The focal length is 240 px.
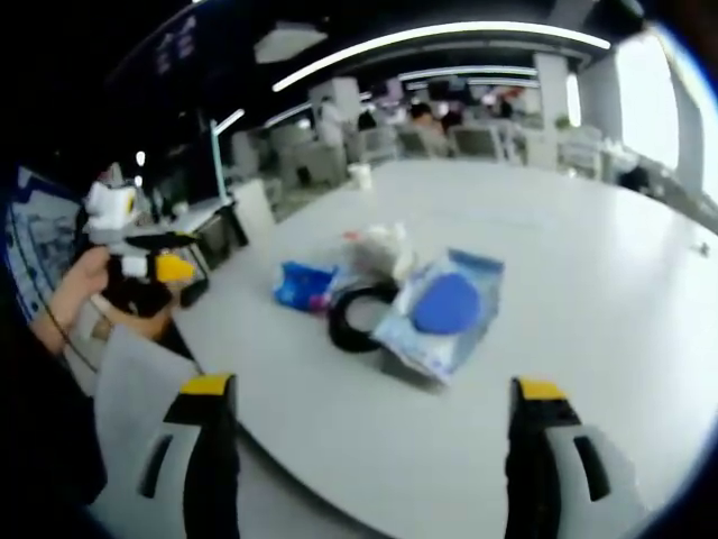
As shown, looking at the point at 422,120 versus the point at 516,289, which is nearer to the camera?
the point at 516,289

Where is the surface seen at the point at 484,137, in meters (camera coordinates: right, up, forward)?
(0.914, 1.081, 1.515)

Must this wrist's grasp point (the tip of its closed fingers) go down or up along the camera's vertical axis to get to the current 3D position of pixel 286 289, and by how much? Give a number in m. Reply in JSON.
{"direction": "up", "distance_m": 0.028}

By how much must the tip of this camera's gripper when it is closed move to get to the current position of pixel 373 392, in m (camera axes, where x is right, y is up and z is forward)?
(-0.007, -0.072, 0.106)

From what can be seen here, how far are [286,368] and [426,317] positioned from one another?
189 millimetres

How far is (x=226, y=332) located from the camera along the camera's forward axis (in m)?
0.354

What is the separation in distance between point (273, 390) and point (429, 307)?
22.1 centimetres

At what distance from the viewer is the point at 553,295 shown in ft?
0.891

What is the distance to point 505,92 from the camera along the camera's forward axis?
10.790 ft

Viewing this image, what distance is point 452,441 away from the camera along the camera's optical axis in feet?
0.562

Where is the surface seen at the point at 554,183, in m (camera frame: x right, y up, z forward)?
(0.653, 0.316, 0.607)

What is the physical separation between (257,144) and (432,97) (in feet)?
11.715

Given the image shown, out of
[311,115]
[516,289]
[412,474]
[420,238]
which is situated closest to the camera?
[412,474]

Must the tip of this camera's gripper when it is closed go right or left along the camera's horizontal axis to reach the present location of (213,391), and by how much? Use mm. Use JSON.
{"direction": "left", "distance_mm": 77}

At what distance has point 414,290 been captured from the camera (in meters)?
0.317

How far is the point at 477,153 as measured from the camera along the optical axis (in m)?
1.665

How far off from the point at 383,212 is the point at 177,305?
23.40 inches

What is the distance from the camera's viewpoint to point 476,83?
3.297 m

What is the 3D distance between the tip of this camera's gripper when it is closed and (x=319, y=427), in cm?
14.8

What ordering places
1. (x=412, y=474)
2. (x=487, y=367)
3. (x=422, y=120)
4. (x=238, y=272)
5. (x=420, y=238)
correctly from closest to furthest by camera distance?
(x=412, y=474)
(x=487, y=367)
(x=420, y=238)
(x=238, y=272)
(x=422, y=120)

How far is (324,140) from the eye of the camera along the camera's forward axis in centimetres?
305.8

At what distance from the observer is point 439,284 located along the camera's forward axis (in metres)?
0.313

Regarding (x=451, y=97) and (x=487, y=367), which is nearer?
(x=487, y=367)

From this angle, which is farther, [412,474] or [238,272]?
[238,272]

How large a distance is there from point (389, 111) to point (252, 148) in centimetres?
298.0

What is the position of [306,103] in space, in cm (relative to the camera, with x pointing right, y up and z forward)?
(-129.8, 353.3, 393.1)

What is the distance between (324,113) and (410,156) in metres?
1.628
